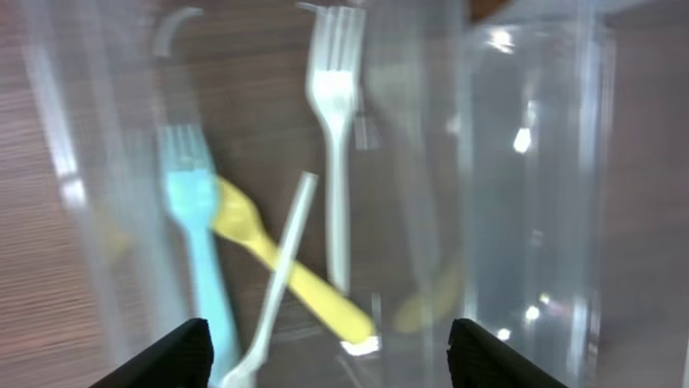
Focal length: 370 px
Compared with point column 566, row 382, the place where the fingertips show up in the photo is higher.
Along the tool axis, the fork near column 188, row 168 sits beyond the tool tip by 4.3 inches.
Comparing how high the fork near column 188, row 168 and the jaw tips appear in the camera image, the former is higher.
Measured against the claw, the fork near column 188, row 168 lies left.
